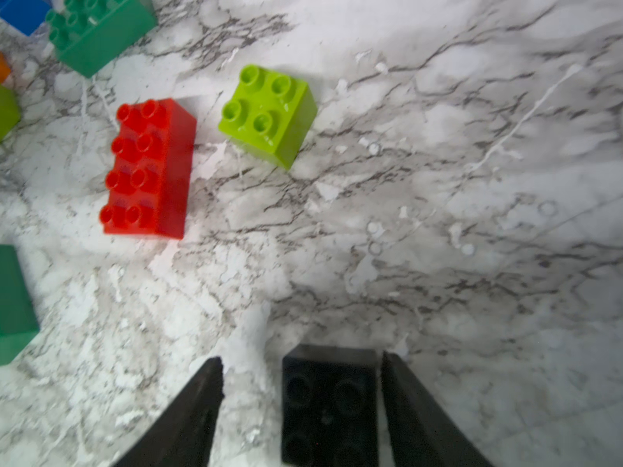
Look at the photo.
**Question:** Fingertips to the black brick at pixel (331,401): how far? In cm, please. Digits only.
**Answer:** 1.5

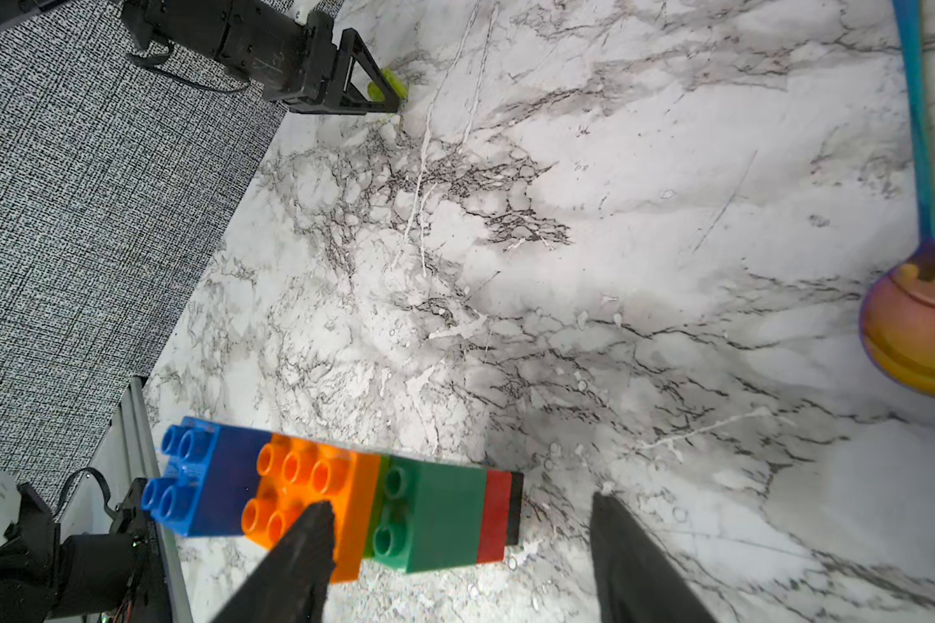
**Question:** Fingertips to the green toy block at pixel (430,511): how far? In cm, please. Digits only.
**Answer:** 5.6

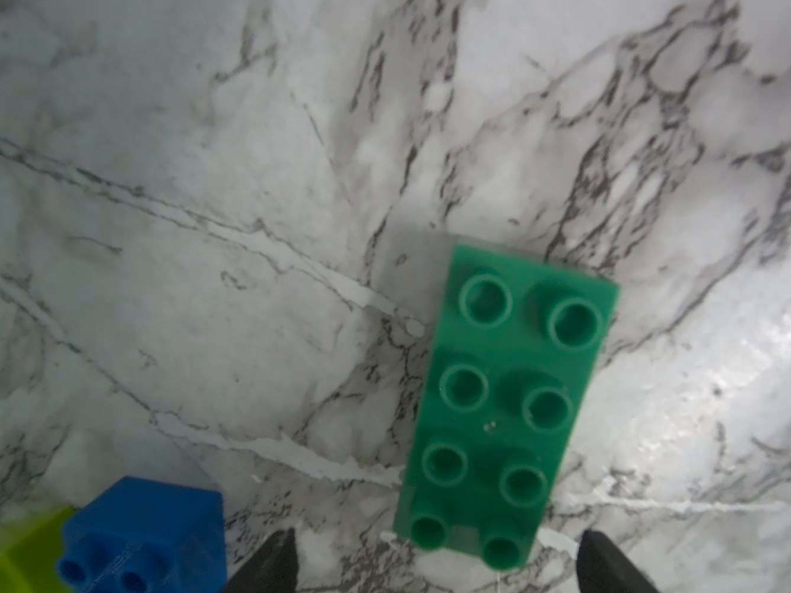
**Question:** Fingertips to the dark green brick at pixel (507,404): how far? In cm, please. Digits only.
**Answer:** 4.3

